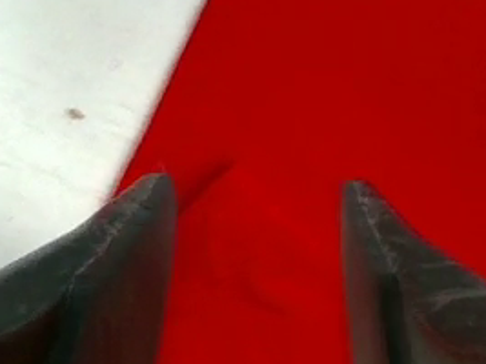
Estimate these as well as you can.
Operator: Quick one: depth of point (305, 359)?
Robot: 331 millimetres.
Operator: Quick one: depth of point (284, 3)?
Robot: 345 millimetres.
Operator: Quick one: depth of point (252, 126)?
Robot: 337 millimetres.
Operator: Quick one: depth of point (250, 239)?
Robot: 332 millimetres.
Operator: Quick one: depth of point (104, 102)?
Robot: 329 millimetres.
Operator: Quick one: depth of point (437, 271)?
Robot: 94 millimetres.
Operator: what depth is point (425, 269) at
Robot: 94 millimetres.
